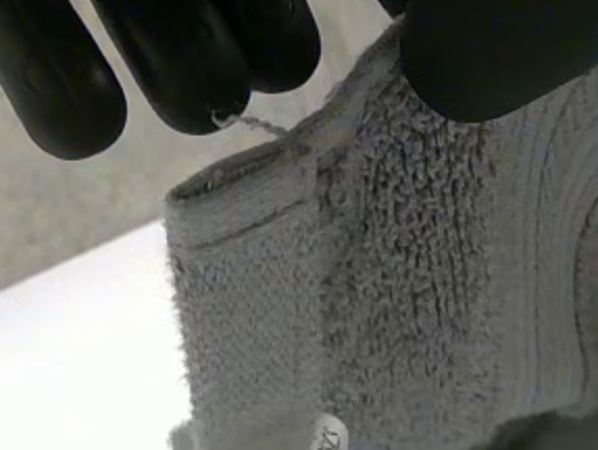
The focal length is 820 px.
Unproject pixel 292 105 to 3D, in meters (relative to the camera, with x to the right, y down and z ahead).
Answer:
(-0.006, -0.112, 0.758)

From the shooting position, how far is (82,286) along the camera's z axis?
2.155 feet

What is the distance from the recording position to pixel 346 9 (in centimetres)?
75.3

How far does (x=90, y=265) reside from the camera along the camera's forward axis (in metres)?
0.685

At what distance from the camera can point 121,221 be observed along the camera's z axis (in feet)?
2.368

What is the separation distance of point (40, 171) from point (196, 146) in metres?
0.136

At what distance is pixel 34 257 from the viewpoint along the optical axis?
27.58 inches

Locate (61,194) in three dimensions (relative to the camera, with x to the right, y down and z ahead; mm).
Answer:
(-203, -26, 698)

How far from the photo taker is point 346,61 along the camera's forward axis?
76.6 centimetres

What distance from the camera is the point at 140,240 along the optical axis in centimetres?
70.1

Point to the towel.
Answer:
[455, 259]

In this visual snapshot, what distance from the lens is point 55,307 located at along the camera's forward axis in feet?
2.085
